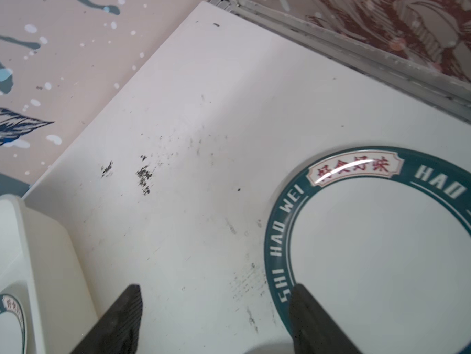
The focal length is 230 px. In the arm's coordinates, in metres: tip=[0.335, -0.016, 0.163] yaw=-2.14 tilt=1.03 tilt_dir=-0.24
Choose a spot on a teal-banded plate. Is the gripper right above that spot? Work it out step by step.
Teal-banded plate: at (419, 258)
Going straight down, the gripper lands at: (290, 292)
Error right in the image ≈ 0.103 m
Error up in the image ≈ 0.022 m
Image right, in the arm's axes = (cos(yaw), sin(yaw)) = (cos(-2.14), sin(-2.14)) = (-0.539, -0.842)
Image up, in the arm's axes = (-sin(yaw), cos(yaw)) = (0.842, -0.539)
Move = error right * image right + error up * image up = 0.103 * (-0.539, -0.842) + 0.022 * (0.842, -0.539) = (-0.037, -0.099) m
Goal = tip + move = (0.335, -0.016) + (-0.037, -0.099) = (0.298, -0.115) m
Length of the move = sqrt((-0.037)^2 + (-0.099)^2) = 0.106 m
Lined up (within 0.02 m)? 0.106 >= 0.02, so no
